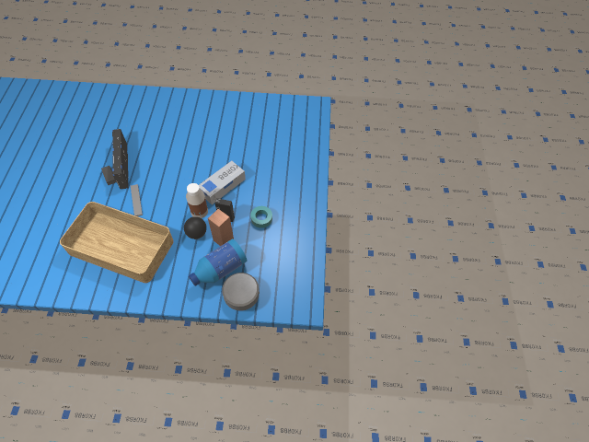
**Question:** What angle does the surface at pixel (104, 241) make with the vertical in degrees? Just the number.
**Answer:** 90

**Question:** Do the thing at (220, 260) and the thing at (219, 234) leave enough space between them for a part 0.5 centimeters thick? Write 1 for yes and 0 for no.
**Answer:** 1

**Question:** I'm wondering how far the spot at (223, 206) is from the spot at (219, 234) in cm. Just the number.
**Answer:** 8.1

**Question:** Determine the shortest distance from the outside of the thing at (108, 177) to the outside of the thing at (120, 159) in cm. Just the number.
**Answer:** 0.9

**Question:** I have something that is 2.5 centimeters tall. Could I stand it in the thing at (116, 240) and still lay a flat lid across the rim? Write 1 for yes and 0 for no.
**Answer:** 1

